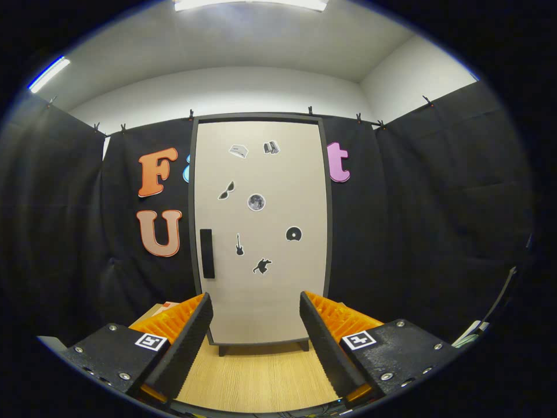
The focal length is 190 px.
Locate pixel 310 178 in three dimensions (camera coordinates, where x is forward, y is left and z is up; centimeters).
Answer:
(49.7, -8.5, 9.3)

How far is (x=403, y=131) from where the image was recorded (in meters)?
0.946

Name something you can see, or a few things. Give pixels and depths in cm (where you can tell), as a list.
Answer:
- shoe box (165, 306)
- upright dark handle (207, 253): 44.4 cm
- closed shoe cabinet door (262, 232): 47.4 cm

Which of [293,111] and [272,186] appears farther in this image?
[293,111]

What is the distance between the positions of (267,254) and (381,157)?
3.889 ft

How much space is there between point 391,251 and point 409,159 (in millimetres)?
701

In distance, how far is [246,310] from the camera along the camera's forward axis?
1.515ft

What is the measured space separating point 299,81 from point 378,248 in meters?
1.611

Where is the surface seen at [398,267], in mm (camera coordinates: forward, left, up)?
(1028, -817, -431)

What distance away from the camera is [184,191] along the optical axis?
3.184ft

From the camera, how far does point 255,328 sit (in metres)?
0.464

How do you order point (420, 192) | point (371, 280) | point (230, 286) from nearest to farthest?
point (230, 286) < point (420, 192) < point (371, 280)

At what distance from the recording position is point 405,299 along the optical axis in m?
0.904

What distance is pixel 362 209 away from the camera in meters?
1.176

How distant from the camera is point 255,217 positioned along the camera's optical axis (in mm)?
473

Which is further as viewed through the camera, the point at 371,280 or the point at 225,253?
the point at 371,280

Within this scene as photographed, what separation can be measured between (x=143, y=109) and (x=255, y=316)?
1.692 metres

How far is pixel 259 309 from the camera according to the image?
0.466m
